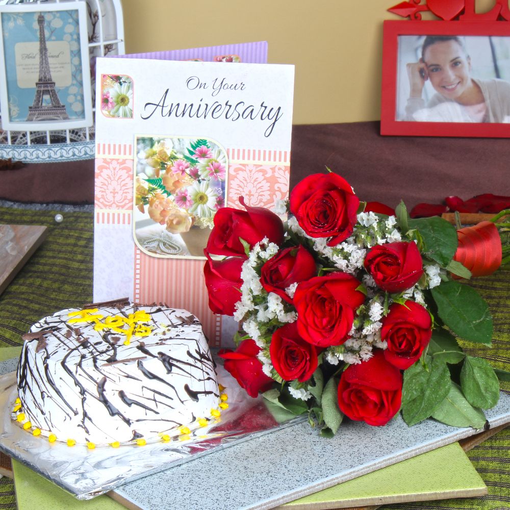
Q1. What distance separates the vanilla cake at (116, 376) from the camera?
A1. about 64.8 centimeters

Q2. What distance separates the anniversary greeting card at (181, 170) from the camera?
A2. about 76.6 centimeters

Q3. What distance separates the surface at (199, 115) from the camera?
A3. about 76.3 centimeters

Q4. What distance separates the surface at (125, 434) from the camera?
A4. about 65.3 centimeters

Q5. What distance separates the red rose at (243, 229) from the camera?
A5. about 66.7 centimeters

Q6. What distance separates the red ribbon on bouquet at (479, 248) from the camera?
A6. about 75.4 centimeters

